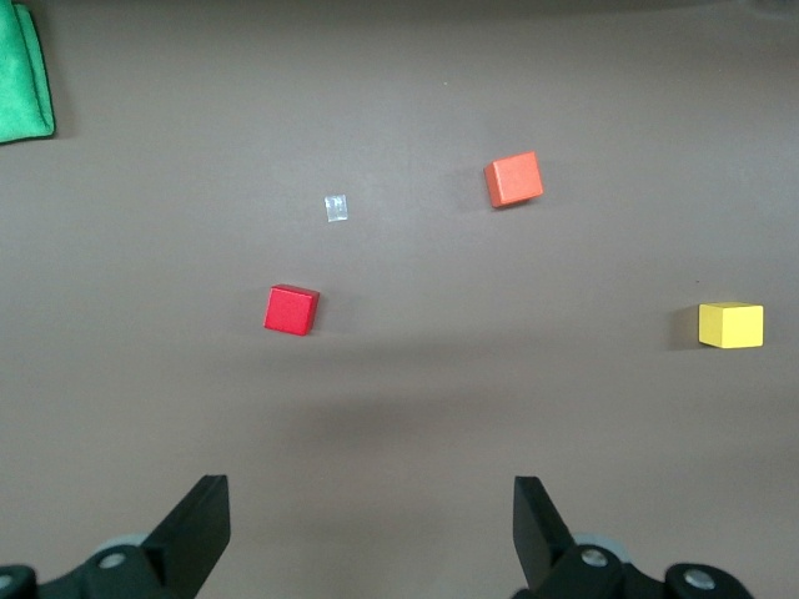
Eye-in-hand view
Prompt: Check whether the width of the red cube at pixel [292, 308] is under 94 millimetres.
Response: Yes.

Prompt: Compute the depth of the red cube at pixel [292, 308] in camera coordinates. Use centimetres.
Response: Looks like 54.7 centimetres.

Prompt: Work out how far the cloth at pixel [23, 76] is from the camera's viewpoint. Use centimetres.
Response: It's about 54.2 centimetres away.

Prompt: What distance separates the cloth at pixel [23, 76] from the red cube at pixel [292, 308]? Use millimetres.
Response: They're about 400 millimetres apart.

